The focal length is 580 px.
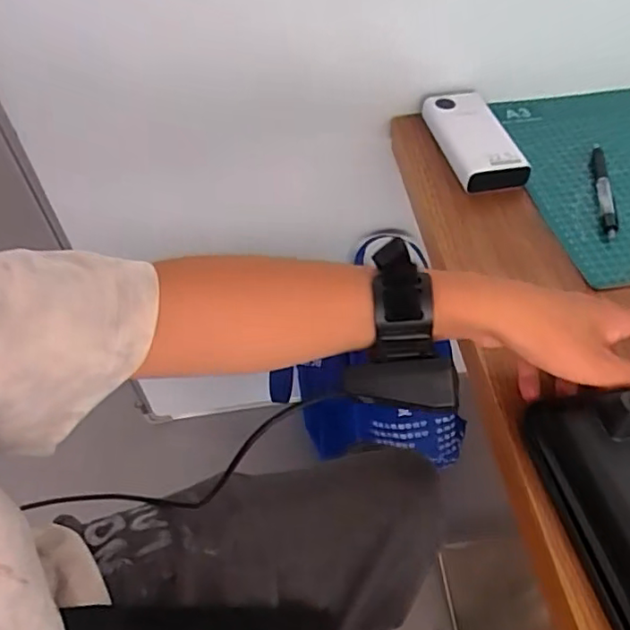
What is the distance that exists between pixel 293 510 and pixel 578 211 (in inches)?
15.41

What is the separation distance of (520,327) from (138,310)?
0.762ft

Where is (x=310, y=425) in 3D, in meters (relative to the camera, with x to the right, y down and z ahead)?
(-0.009, 0.195, 1.030)

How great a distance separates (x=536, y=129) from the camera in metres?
0.647

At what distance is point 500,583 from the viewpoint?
1130 millimetres

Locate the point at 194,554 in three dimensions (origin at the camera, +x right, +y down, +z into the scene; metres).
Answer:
(-0.099, 0.198, 0.482)

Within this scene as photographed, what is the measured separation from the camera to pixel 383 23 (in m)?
0.635

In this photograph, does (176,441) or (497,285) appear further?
(176,441)

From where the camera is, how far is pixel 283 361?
0.391 metres

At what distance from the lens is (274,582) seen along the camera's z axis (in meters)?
0.492

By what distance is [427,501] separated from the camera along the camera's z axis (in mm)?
558

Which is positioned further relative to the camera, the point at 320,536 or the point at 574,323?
the point at 320,536

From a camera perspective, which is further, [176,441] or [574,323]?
[176,441]

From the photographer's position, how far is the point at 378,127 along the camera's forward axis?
0.705 metres

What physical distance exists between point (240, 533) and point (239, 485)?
5.5 cm

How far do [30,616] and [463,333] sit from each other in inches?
11.75

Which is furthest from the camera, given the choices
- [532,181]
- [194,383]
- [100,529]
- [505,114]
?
[194,383]

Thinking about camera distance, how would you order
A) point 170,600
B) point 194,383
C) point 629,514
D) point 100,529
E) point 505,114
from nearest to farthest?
1. point 629,514
2. point 170,600
3. point 100,529
4. point 505,114
5. point 194,383

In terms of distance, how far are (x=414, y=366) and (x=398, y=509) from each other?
0.244m

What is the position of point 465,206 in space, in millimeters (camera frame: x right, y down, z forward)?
(150, -108, 582)

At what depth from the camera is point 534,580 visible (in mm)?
1097

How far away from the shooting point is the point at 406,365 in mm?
362

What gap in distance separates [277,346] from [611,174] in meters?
0.415
